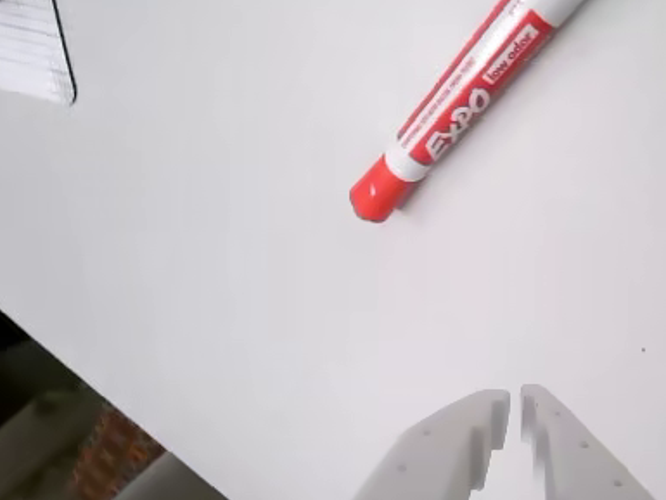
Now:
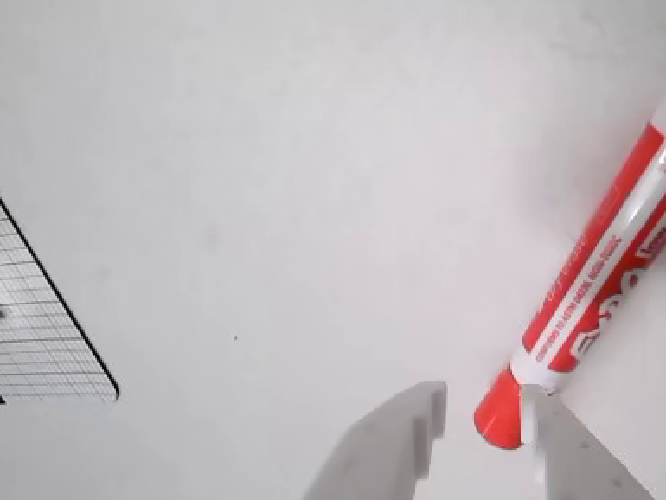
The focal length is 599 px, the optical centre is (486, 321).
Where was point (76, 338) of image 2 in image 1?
[54, 35]
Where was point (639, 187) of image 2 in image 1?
[495, 24]
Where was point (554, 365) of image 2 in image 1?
[414, 155]
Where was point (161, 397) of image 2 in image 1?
[109, 110]
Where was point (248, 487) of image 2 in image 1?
[159, 216]
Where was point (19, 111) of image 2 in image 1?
out of view
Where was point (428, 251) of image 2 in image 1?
[350, 42]
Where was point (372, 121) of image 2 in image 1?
out of view
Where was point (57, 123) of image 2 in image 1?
out of view
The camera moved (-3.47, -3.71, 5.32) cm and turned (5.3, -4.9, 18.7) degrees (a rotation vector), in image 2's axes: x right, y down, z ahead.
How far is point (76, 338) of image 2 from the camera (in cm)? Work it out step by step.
Match in image 1: (54, 35)
Lens distortion: small
Corrected for the turn = (54, 35) rotated by (-5.3, 4.9, -18.7) degrees = (84, 244)
Disparity in y = 244 - 338 = -94 px
Pixels from centre = 244 - 321 = -77 px
Depth = (focal length * move down - pixels from centre * move ahead) / disparity = (599 * (-3.71) - (-77) * 5.32) / (-94) = (-2222.29 - (-409.64)) / (-94) = -1812.65 / (-94) = 19.3 cm
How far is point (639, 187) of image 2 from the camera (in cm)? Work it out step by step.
Match in image 1: (495, 24)
Lens distortion: small
Corrected for the turn = (495, 24) rotated by (-5.3, 4.9, -18.7) degrees = (461, 94)
Disparity in x = 461 - 639 = -178 px
Pixels from centre = 461 - 486 = -25 px
Depth = (focal length * move right - pixels from centre * move ahead) / disparity = (599 * (-3.47) - (-25) * 5.32) / (-178) = (-2078.53 - (-133)) / (-178) = -1945.53 / (-178) = 10.9 cm
